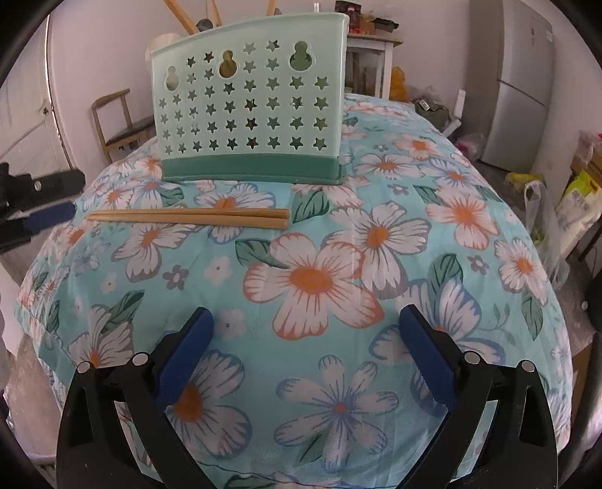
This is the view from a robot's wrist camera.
Q1. Please report the distance between the lens and the table seen at [433, 264]. Round it.
A1. ~12cm

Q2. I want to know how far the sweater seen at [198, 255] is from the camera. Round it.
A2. sweater not visible

Q3. Tell me how far into the scene the holder seen at [250, 101] sits, measured from the camera. Round it.
A3. ~15cm

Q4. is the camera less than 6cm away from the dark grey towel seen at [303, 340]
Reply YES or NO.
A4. can't see any dark grey towel

